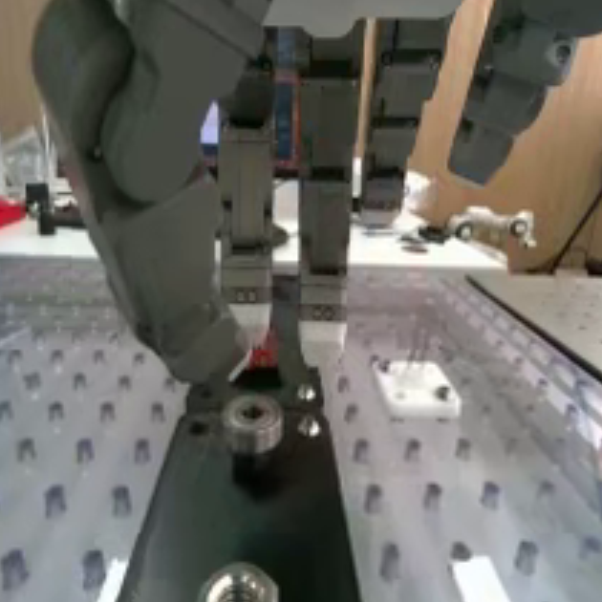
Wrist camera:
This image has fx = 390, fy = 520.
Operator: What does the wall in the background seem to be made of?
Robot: It seems to be made of wood or wood-look panels.
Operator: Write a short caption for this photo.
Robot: A dark grey robotic hand reaches over a black plate on a table dotted with holes.
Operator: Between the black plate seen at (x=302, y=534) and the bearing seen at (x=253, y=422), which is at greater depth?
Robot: bearing
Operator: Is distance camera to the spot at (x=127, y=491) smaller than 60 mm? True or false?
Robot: false
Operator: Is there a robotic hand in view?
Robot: Yes, there is.
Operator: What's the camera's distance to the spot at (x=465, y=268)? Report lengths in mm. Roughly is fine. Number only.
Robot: 727
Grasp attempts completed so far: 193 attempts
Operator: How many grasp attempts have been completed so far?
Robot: 193 attempts
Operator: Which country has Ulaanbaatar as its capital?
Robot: Mongolia
